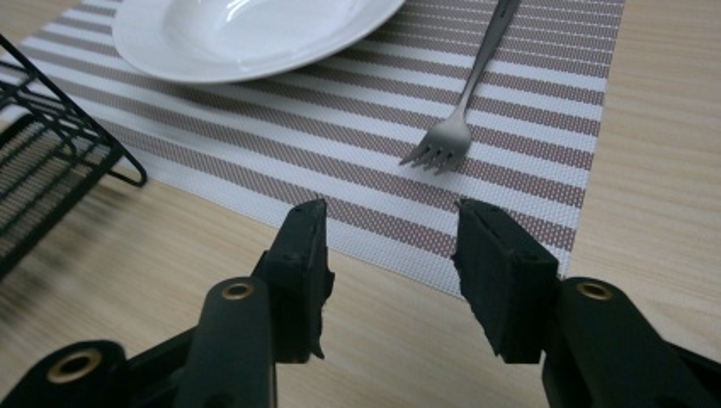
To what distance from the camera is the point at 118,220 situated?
19.8 centimetres

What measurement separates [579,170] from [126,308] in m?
0.22

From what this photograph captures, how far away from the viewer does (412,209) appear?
17.5 cm

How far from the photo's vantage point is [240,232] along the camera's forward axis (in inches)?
7.17

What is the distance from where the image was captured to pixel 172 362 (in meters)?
0.06

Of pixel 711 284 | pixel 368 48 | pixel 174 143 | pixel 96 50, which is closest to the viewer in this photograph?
pixel 711 284

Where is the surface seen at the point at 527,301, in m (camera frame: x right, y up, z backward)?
(0.032, -0.019, -0.070)

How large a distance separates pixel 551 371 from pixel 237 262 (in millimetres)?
141

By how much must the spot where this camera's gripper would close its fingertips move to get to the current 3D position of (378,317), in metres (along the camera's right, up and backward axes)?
(-0.001, -0.040, -0.038)

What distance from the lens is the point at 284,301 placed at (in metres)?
0.07

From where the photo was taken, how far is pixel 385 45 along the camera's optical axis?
248mm

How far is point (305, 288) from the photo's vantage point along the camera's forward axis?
7.2 centimetres

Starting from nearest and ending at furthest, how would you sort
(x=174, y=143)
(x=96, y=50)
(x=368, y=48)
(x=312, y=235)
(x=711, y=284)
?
(x=312, y=235) → (x=711, y=284) → (x=174, y=143) → (x=368, y=48) → (x=96, y=50)

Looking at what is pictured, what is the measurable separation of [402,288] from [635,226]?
0.336 feet

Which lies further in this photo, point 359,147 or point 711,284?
point 359,147

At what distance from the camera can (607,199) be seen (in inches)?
6.47

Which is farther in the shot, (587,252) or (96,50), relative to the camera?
(96,50)

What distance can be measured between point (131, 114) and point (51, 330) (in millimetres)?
142

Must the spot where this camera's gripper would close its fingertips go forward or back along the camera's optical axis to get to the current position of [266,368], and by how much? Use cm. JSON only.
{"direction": "back", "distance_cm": 6.1}

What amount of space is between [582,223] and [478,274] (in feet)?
0.33

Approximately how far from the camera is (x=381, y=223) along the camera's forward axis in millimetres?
174

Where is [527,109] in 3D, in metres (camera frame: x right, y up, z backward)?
(0.091, 0.051, -0.199)

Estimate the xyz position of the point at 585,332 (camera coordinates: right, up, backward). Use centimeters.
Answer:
(3.5, -2.0, -5.7)

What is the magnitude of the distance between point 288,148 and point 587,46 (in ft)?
0.62

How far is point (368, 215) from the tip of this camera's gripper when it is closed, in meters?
0.07

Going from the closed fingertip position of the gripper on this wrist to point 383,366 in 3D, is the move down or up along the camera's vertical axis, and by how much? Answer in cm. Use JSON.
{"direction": "down", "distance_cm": 5.5}

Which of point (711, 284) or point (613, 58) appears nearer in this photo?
point (711, 284)
